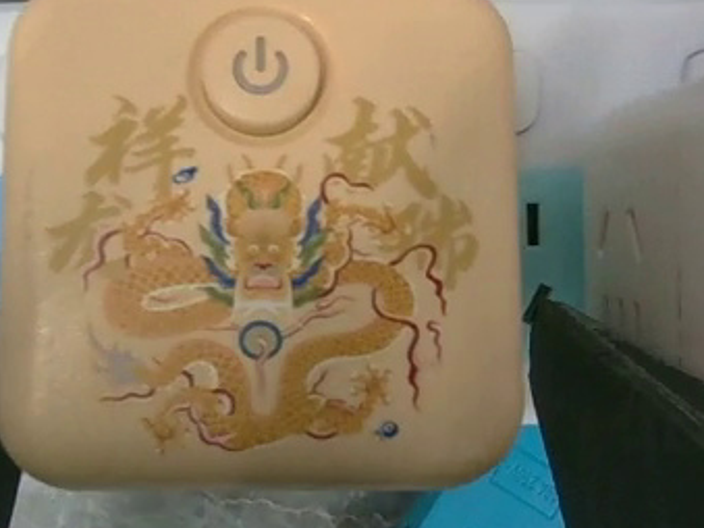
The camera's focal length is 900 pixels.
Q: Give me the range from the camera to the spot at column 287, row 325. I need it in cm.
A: 9.6
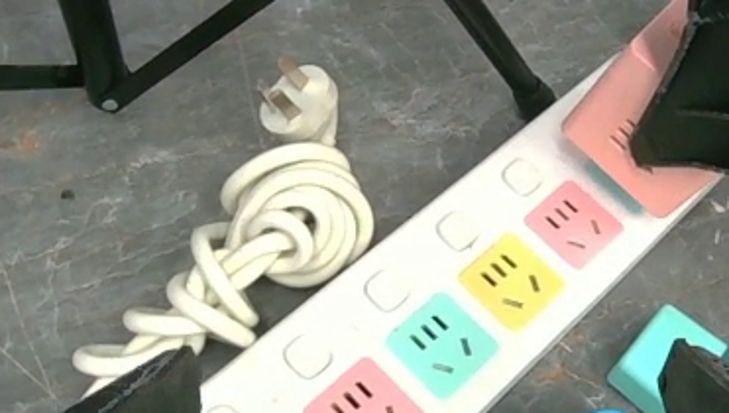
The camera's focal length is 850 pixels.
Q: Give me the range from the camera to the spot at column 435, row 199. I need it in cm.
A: 36.7
